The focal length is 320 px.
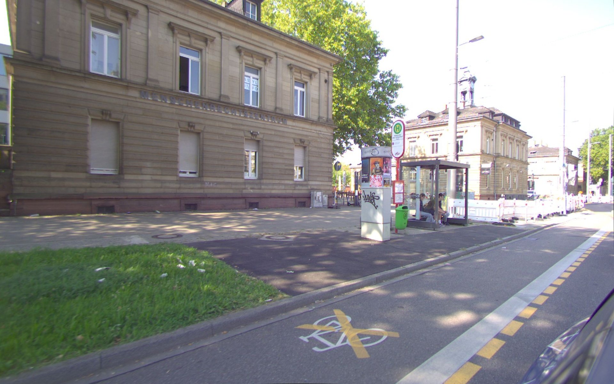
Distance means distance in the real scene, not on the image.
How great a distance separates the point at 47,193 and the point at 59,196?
40 centimetres

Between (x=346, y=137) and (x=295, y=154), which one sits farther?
(x=346, y=137)

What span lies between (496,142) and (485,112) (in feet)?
13.6

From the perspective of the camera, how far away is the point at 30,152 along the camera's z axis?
37.0 feet

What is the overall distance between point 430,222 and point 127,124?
1262cm

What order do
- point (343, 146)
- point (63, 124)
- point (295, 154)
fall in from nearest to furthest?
point (63, 124), point (295, 154), point (343, 146)

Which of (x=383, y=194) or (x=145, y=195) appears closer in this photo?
(x=383, y=194)

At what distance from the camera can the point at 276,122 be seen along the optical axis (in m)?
18.2

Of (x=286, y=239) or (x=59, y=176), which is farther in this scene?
(x=59, y=176)

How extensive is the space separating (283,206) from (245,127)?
484cm

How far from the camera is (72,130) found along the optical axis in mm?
12061

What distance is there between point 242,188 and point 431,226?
9.56m

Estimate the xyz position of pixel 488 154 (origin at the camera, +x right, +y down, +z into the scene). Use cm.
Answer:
(2363, -418, 4051)

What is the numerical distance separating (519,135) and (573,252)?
48077 millimetres

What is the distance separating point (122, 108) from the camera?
43.0 ft

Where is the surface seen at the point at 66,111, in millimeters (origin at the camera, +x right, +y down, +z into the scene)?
(-8856, -2753, 11902)

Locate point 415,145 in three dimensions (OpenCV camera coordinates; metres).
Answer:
(16.60, -6.03, 46.78)

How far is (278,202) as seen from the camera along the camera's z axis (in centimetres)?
1829

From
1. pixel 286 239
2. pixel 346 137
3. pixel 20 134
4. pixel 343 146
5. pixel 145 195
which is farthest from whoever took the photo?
pixel 343 146

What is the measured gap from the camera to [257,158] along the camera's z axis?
58.5 ft

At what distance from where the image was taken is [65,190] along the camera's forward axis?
11.9m

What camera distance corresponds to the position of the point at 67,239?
7442 millimetres

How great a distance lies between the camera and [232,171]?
16.5 m
